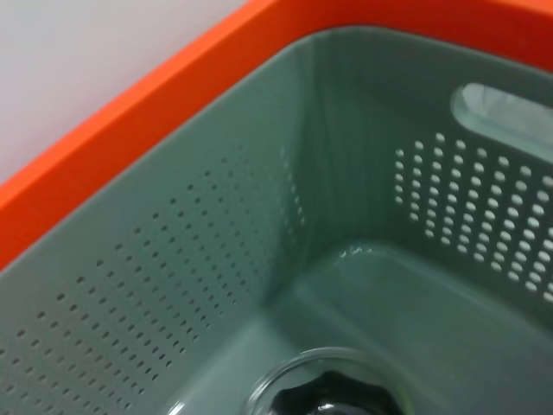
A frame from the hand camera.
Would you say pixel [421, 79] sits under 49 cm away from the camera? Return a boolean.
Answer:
true
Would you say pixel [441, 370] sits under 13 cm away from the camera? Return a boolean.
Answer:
false
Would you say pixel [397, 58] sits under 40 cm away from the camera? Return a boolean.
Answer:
true
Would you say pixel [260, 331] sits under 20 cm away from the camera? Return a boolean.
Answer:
false
